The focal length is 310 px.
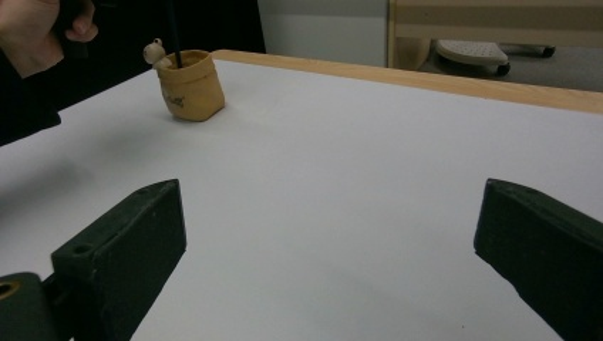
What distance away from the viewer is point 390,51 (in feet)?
4.81

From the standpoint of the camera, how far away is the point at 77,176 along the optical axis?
14.02 inches

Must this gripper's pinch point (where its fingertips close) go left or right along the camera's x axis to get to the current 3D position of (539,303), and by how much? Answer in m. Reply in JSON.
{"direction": "right", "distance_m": 0.049}

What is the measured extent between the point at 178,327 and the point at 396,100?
33.7cm

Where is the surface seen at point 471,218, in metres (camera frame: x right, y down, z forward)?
(0.129, 0.036, 0.234)

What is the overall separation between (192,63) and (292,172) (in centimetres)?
23.8

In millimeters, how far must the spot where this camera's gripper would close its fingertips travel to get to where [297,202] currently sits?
163

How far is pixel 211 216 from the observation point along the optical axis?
0.27 meters

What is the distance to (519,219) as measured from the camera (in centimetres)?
7.9

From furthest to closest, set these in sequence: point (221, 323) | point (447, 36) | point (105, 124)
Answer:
1. point (447, 36)
2. point (105, 124)
3. point (221, 323)

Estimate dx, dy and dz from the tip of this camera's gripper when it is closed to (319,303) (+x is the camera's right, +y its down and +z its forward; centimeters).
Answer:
(0.3, 7.9, 8.6)

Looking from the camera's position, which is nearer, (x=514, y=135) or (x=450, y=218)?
(x=450, y=218)

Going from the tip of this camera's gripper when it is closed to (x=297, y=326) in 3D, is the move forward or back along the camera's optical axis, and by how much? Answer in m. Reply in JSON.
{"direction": "forward", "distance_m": 0.077}

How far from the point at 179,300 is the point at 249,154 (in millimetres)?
171

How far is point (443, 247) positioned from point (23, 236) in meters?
0.37

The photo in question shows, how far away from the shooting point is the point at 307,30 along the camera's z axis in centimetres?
159.2

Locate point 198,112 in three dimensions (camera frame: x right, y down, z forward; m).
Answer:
(-0.137, -0.077, 0.414)

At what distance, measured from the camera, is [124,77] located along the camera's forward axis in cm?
108.7

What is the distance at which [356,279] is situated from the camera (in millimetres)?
208

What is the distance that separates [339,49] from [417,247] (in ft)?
5.00

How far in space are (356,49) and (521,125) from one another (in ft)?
4.41

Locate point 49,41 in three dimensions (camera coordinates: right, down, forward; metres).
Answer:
(-0.260, -0.133, 0.317)

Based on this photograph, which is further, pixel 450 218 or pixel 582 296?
pixel 450 218

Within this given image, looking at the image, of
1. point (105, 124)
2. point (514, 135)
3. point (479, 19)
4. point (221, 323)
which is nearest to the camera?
point (221, 323)

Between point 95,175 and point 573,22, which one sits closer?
point 95,175

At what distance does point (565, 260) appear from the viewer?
0.221ft

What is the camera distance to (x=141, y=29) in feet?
3.58
